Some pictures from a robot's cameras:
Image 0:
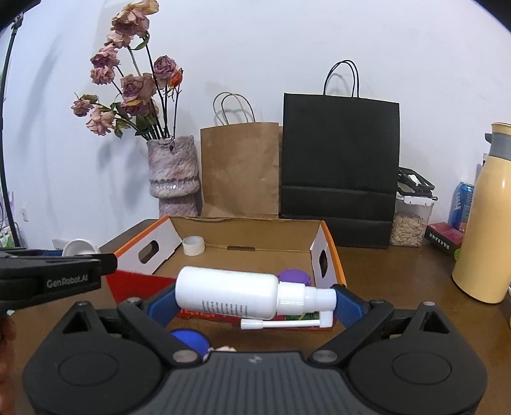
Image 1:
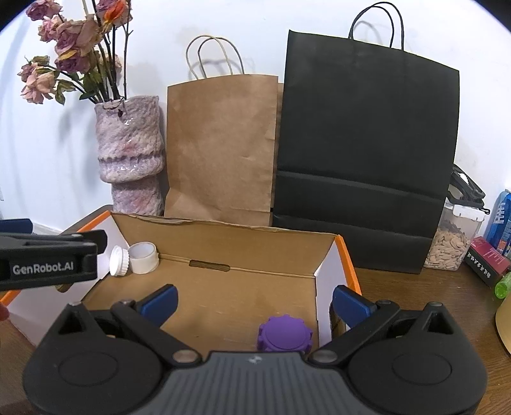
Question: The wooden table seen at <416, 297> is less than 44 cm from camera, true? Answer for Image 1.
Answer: yes

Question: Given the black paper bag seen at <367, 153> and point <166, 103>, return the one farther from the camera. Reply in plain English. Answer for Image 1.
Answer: Of the black paper bag seen at <367, 153> and point <166, 103>, the camera is farther from point <166, 103>.

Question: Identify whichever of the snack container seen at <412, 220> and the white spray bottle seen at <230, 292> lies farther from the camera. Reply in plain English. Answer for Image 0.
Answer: When the snack container seen at <412, 220> and the white spray bottle seen at <230, 292> are compared by camera distance, the farther is the snack container.

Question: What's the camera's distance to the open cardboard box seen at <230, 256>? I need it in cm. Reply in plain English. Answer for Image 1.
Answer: The open cardboard box seen at <230, 256> sits 31.2 cm from the camera.

